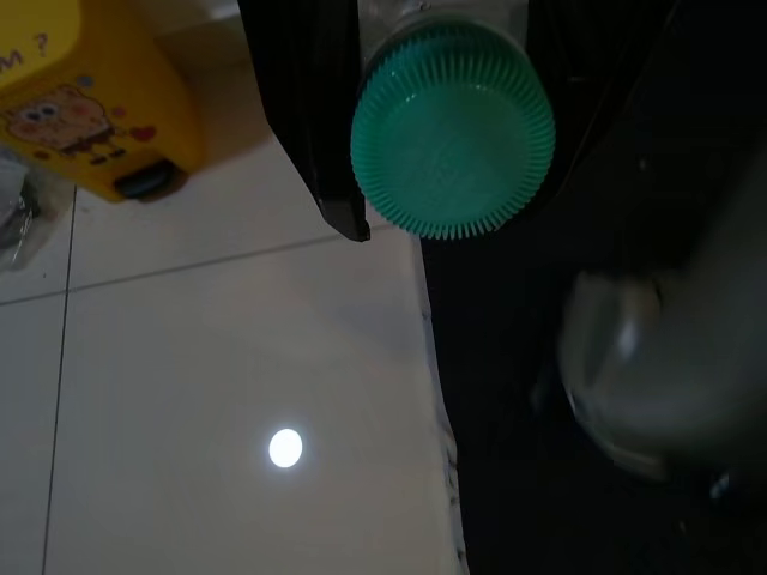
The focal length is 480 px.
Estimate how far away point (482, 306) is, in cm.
51.7
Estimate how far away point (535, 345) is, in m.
0.487
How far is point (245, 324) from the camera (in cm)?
59.4
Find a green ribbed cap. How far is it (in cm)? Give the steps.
Location: (454, 133)
Opposite edges: (405, 229), (502, 36)
Span in pixels = √((502 − 405)² + (229 − 36)²) = 216 px
True span ≈ 3.0 cm
Depth = focal length × true span / span in pixels = 480 × 3.0 / 216 = 6.7 cm
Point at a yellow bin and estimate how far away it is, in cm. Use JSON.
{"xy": [84, 97], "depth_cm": 48.0}
